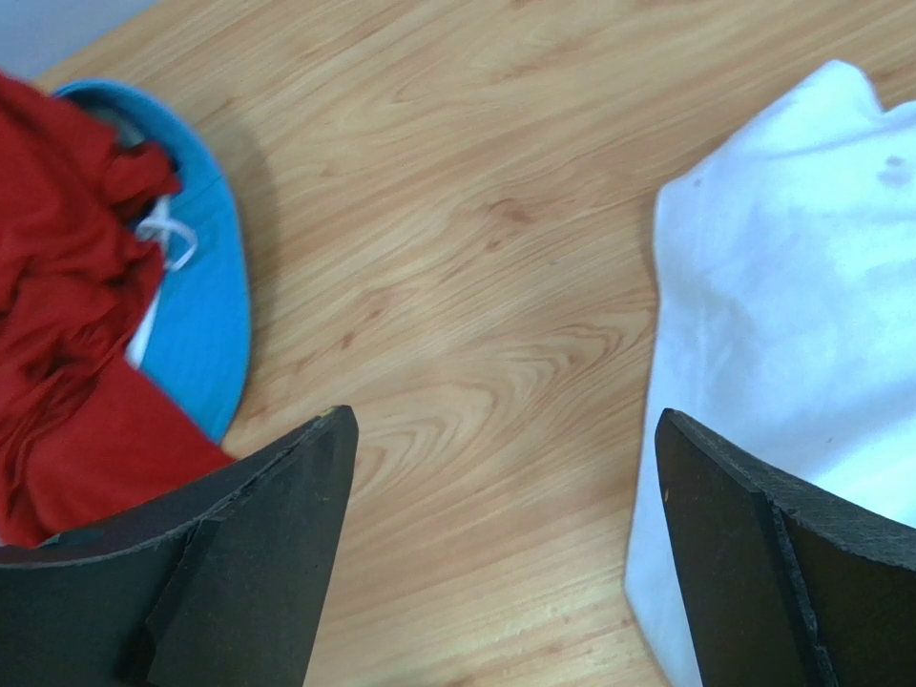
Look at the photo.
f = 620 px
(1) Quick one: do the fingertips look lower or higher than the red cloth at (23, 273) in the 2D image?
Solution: Lower.
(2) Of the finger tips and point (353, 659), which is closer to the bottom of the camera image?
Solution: Point (353, 659).
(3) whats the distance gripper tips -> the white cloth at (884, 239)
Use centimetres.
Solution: 18.4 cm.
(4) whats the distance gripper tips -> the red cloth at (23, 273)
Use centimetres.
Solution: 28.0 cm.
